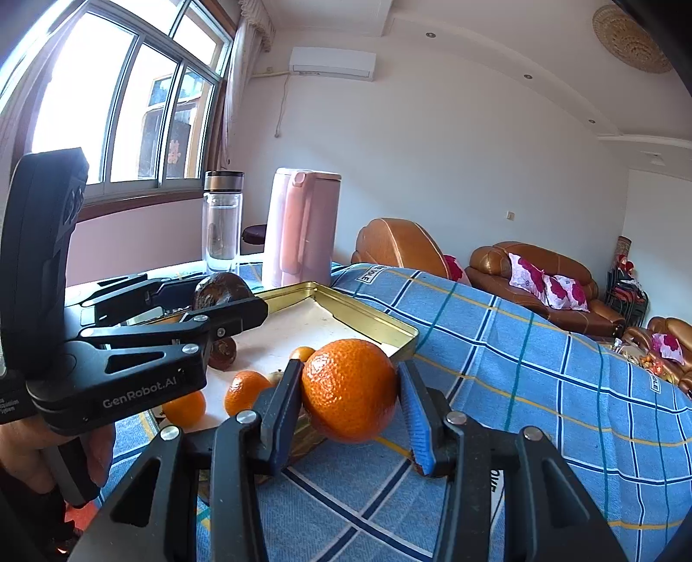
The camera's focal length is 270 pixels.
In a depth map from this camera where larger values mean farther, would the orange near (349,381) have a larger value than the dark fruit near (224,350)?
no
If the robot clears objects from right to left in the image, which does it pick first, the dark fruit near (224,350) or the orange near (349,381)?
the orange
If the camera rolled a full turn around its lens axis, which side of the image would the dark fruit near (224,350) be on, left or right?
left
